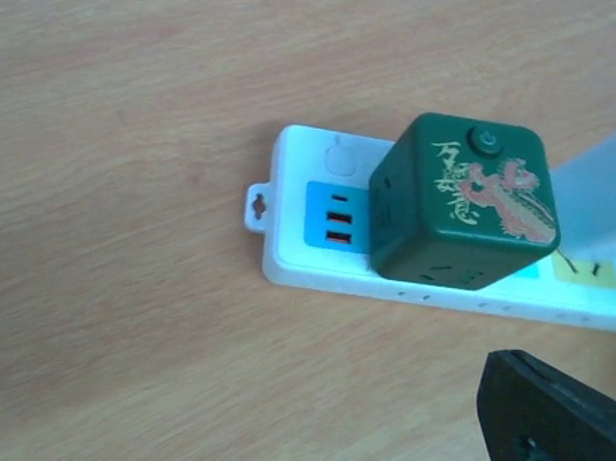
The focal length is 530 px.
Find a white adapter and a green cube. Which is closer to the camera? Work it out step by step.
White adapter: pixel (615, 189), depth ≈ 22.1 cm
Green cube: pixel (460, 196), depth ≈ 19.4 cm
Compare the depths: 19.4 < 22.1
Closer: green cube
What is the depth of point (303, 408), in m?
0.240
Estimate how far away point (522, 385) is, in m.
0.080
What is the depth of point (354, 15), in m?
0.351
